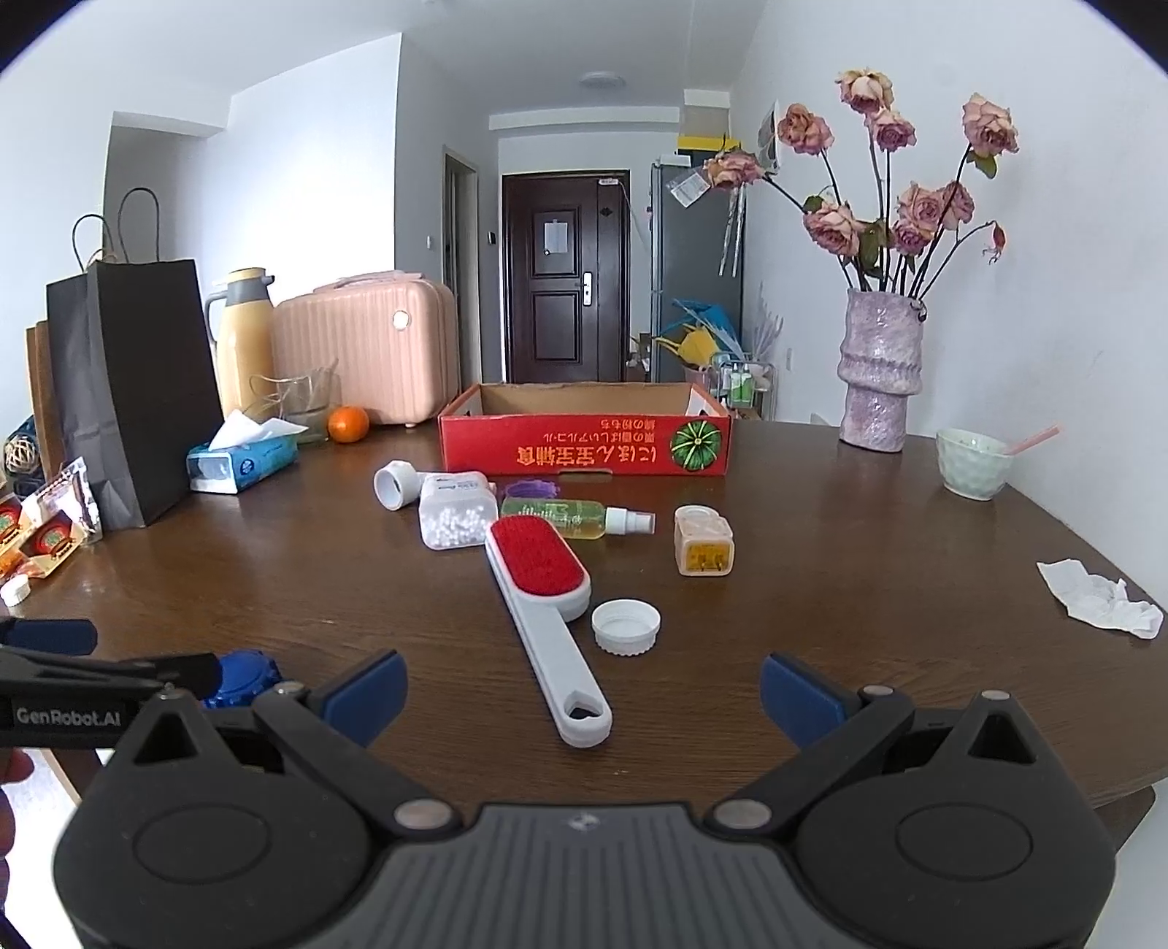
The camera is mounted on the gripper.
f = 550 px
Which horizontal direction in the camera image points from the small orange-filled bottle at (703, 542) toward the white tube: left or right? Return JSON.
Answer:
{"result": "left"}
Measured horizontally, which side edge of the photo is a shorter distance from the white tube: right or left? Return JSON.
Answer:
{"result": "left"}
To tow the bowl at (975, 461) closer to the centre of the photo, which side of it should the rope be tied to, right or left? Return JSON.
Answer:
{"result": "left"}
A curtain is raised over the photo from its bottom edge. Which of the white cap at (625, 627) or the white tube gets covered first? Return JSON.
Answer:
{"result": "the white cap"}
